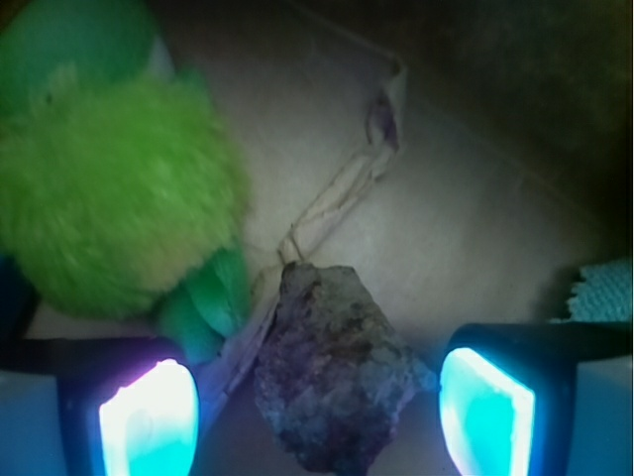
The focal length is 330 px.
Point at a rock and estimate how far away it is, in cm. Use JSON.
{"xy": [338, 376], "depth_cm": 5.2}
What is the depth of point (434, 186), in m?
0.092
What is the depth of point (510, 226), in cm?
9.5
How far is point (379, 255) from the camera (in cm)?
8.7
